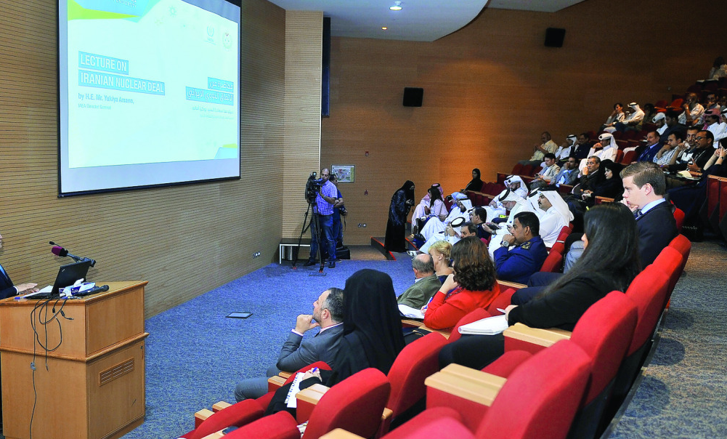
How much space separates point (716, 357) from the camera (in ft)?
8.09

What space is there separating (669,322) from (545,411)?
2305 millimetres

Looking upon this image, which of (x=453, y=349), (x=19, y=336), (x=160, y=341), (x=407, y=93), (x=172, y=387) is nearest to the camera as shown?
(x=453, y=349)

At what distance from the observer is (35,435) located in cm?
331

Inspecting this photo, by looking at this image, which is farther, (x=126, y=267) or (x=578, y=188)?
(x=578, y=188)

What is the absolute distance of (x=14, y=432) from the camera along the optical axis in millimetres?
3335

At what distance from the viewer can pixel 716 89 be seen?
11462 millimetres

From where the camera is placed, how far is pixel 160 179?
5891 millimetres

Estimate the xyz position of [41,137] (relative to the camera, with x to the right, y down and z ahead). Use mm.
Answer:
(-2395, -613, 4411)

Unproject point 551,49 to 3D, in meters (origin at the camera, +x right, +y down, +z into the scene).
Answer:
(4.05, -3.66, 12.66)

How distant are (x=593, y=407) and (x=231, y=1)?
6554mm

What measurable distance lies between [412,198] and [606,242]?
871 centimetres

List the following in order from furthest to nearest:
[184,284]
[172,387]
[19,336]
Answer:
[184,284] > [172,387] > [19,336]

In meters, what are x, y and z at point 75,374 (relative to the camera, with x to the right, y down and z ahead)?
(-1.56, 0.84, 3.23)

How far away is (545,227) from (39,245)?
444 centimetres

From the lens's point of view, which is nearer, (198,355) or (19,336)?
(19,336)

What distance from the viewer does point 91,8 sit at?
4.76 metres

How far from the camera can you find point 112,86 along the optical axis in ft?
16.5

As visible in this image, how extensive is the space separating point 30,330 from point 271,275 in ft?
16.2

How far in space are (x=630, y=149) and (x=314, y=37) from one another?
525 cm

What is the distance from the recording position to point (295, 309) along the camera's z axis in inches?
253

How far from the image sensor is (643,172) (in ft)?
10.5
